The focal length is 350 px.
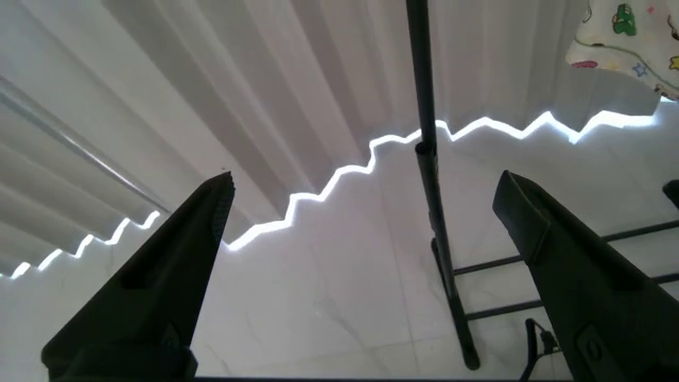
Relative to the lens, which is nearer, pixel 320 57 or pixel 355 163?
pixel 320 57

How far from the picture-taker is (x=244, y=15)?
93.3 cm

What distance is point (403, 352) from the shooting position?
3.363 ft

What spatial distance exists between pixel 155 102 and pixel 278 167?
52.1cm

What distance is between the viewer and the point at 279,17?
3.142 ft

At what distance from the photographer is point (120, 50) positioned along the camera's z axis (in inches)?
36.73

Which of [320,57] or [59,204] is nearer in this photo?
[320,57]

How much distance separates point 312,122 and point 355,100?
186 mm

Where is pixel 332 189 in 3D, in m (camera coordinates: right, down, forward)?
(-0.011, -0.025, 1.391)

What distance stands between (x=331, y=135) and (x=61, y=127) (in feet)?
2.991

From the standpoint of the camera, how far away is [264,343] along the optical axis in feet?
3.790

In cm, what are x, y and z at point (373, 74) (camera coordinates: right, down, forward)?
(13.6, -42.5, 120.8)

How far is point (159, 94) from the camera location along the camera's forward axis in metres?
1.071

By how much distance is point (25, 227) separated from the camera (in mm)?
1452

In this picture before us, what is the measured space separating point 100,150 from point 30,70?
0.317 meters

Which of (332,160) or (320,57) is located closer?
(320,57)

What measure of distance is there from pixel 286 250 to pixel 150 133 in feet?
2.097

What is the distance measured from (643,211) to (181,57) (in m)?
1.444

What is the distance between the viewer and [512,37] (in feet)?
3.632

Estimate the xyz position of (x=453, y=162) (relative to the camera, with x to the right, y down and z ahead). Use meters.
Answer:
(0.446, -0.124, 1.300)

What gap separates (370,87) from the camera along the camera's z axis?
4.100ft
